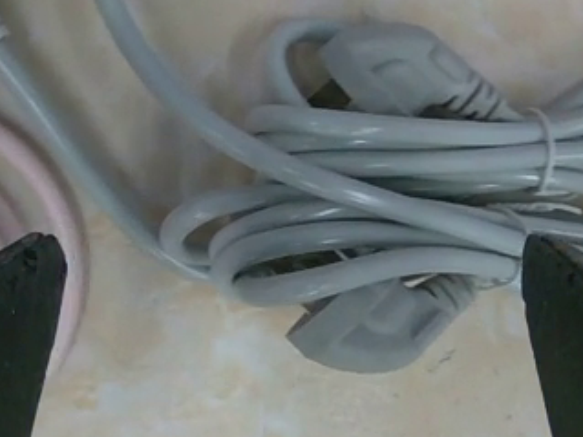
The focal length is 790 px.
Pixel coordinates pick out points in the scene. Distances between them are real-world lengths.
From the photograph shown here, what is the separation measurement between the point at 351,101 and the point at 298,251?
2.02 inches

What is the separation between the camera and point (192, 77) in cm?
23.0

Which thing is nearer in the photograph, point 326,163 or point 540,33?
point 326,163

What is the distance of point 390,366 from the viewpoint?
20.8cm

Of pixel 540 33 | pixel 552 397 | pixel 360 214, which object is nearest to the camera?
pixel 552 397

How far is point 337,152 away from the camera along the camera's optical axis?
0.207 m

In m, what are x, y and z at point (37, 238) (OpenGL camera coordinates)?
(-0.046, -0.003, -0.144)

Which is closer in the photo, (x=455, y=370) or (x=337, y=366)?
(x=337, y=366)

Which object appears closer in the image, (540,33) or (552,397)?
(552,397)

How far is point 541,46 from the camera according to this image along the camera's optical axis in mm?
263

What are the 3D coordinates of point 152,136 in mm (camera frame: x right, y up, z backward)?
(-41, 24, -229)

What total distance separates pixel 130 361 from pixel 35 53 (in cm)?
9.3

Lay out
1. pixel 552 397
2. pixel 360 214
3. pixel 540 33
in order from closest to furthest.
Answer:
pixel 552 397 < pixel 360 214 < pixel 540 33

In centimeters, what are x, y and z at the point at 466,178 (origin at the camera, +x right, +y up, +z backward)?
(5.0, 1.2, -22.5)

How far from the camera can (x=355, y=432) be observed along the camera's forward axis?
0.260 metres

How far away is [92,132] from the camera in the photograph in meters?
0.224

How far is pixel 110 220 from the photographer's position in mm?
229

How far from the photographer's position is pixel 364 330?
20.1cm

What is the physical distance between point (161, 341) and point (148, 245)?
0.031m

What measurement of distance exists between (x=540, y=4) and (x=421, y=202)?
0.328 ft

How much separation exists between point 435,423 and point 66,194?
141mm

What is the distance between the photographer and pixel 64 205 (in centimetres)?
22.3

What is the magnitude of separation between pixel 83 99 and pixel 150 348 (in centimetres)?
7.5
